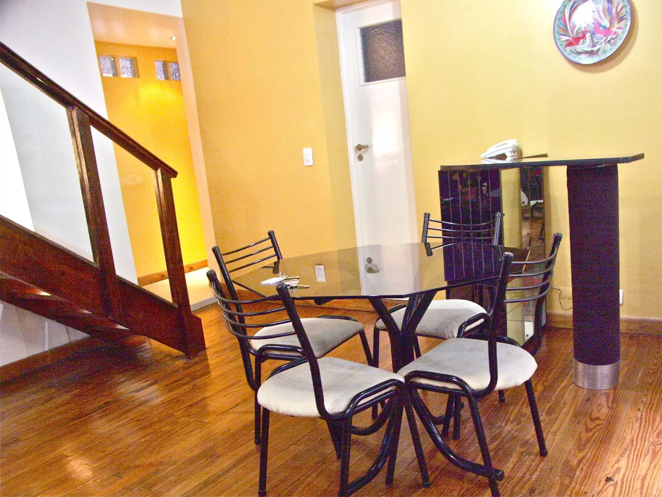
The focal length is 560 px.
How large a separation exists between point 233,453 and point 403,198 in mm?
2331

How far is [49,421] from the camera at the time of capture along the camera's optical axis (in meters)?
2.82

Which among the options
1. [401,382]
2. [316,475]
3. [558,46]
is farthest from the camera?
[558,46]

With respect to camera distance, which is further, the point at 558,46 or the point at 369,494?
the point at 558,46

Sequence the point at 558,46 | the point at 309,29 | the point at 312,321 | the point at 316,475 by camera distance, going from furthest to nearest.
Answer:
the point at 309,29 → the point at 558,46 → the point at 312,321 → the point at 316,475

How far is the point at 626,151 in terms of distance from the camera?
120 inches

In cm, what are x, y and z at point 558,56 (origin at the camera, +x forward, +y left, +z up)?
(314, -128, 107)

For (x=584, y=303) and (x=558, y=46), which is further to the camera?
(x=558, y=46)

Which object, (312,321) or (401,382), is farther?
(312,321)

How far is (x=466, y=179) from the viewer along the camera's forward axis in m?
3.11

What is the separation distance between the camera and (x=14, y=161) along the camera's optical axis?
9.96 feet

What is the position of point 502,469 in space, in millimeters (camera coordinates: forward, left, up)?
(2020, -621, -796)

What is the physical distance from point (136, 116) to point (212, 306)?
2.08 m

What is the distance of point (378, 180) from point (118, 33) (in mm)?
2594

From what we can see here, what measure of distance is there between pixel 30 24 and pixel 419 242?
9.68ft

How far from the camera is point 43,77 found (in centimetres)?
283

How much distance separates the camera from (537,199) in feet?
10.4

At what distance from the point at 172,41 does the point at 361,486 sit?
4711mm

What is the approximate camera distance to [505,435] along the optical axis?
2246 mm

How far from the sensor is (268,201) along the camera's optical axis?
4.58m

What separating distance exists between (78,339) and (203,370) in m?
1.11

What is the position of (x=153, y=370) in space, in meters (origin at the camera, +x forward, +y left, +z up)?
(3.39, 1.08, -0.74)

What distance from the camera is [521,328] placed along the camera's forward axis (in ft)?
9.95
